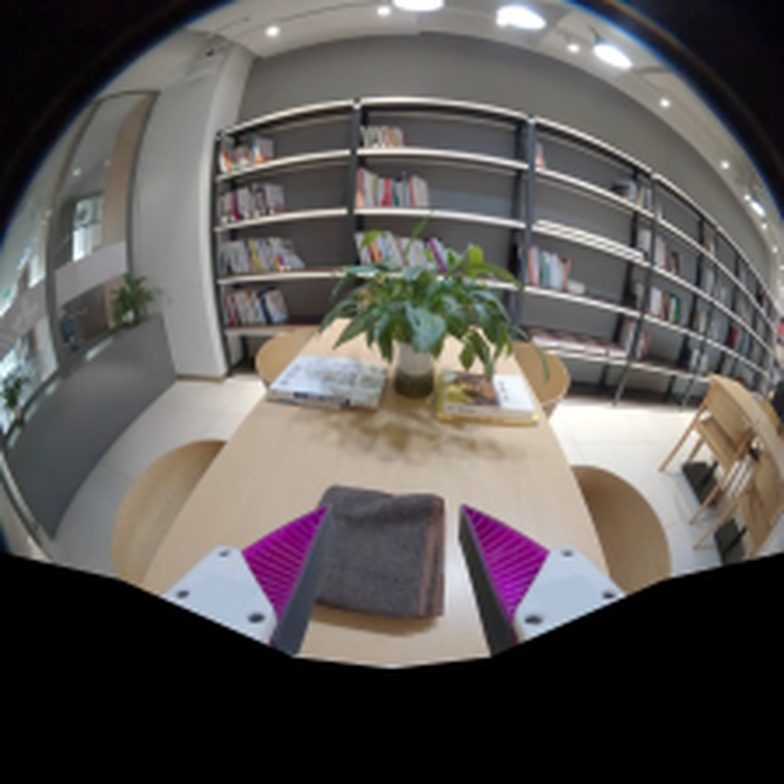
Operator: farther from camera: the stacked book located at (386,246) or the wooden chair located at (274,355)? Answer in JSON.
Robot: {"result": "stacked book"}
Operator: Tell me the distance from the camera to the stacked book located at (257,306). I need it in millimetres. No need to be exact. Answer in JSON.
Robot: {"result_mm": 2094}
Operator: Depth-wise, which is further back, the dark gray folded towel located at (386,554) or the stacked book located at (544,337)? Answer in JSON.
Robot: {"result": "stacked book"}
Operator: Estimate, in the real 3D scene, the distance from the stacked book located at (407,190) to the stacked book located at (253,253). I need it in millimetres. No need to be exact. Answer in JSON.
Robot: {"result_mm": 1159}
